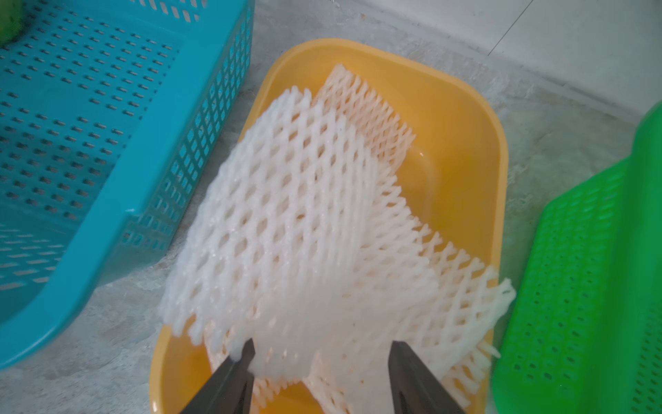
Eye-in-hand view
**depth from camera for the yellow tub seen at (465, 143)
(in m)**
0.177 meters

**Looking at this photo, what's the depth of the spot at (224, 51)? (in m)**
0.109 meters

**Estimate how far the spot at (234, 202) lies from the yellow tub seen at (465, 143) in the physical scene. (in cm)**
17.6 centimeters

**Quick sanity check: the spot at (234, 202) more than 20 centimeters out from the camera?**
No

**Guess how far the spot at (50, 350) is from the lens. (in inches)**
6.5 inches

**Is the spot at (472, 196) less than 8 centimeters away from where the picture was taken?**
No

